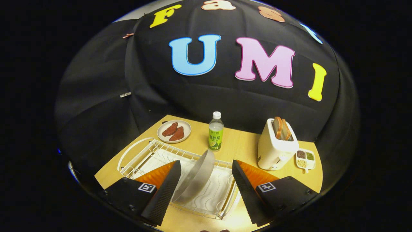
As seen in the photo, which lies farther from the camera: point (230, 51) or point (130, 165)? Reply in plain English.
That's point (230, 51).

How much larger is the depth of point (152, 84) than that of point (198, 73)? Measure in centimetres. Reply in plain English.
It's 11.7 centimetres farther away.

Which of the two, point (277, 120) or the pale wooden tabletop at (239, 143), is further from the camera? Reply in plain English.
The pale wooden tabletop at (239, 143) is the more distant one.

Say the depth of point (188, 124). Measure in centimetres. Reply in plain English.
60.8 centimetres, roughly.

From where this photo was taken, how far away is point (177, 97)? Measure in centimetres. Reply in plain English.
It's 65.9 centimetres away.

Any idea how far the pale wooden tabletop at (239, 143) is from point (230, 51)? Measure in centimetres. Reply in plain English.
Straight line: 54.5 centimetres.

